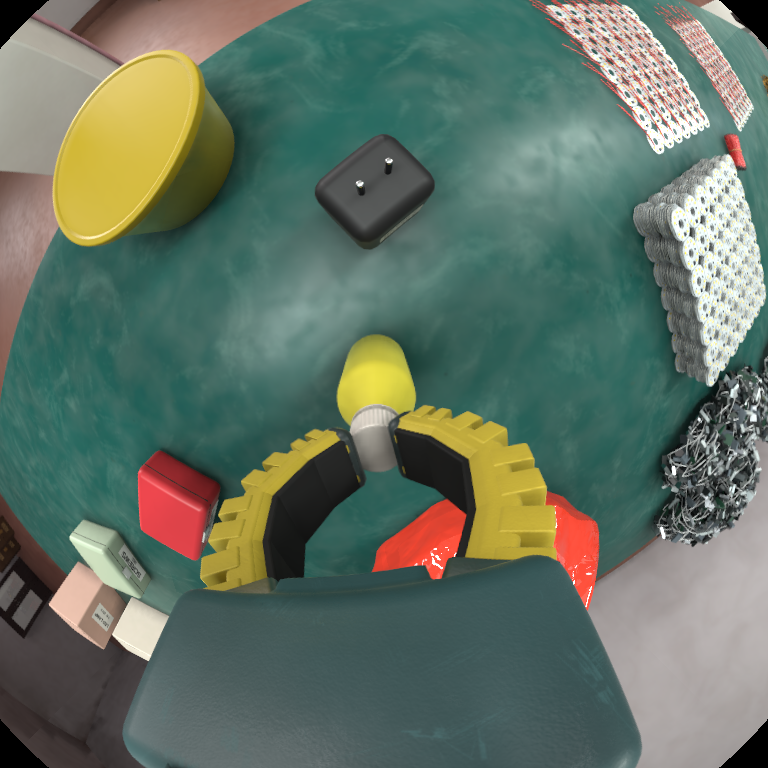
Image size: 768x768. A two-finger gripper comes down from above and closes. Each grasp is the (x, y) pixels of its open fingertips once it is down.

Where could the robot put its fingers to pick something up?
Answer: [[322, 234], [426, 151]]

